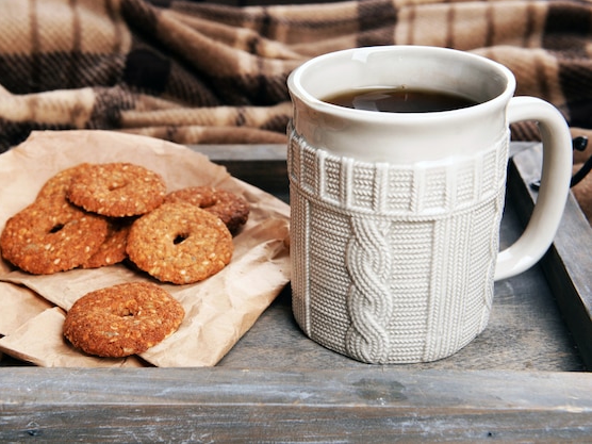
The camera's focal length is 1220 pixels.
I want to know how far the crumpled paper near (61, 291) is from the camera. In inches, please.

21.9 inches

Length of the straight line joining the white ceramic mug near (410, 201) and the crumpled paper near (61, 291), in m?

0.177 meters

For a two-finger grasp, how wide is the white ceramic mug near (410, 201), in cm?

10.8 centimeters

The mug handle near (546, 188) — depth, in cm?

52.1 centimeters

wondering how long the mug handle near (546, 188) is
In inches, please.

2.8 inches

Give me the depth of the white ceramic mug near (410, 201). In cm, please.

46.7 centimeters

